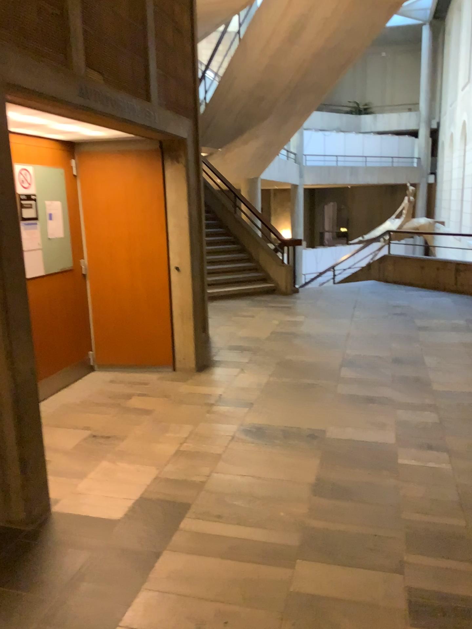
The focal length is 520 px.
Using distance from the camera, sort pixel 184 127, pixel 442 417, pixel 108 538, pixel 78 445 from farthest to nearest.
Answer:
pixel 184 127 → pixel 442 417 → pixel 78 445 → pixel 108 538

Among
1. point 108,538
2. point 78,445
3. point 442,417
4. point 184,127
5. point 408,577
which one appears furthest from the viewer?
point 184,127

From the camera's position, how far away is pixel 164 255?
15.5 ft

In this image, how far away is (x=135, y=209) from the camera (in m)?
4.64

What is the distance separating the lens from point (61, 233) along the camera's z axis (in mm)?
4488

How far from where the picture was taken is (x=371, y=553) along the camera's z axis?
230 centimetres

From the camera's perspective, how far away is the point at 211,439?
3439 mm

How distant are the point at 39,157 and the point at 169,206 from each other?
1118 mm

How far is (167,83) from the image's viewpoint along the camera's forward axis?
4805 mm

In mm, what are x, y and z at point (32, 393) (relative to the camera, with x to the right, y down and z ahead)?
(-980, 413, 2521)

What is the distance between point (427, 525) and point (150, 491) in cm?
142

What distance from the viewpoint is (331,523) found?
2.52 meters

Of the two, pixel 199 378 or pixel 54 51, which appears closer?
pixel 54 51

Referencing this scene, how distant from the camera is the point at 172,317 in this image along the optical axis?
4805 millimetres

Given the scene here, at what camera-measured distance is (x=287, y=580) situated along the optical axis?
215 centimetres

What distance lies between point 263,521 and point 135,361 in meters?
2.68

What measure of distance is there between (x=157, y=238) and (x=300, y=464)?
248 centimetres

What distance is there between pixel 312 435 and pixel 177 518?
120 cm

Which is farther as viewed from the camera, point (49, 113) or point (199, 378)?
point (199, 378)

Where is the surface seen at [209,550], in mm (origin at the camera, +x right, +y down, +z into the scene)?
(-117, 1090, 2344)

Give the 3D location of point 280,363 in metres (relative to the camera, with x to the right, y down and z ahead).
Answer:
(0.43, 0.53, 4.91)

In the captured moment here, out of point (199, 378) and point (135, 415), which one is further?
point (199, 378)

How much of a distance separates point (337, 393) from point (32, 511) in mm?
2440
